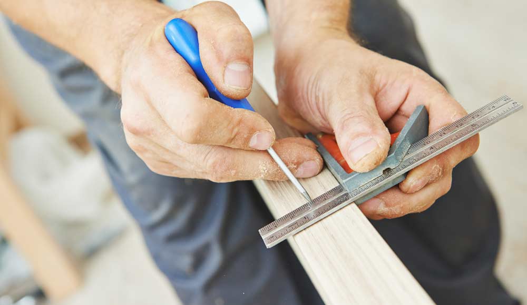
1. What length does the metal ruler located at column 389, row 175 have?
about 14.8 cm
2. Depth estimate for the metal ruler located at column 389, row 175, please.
about 31.9 cm
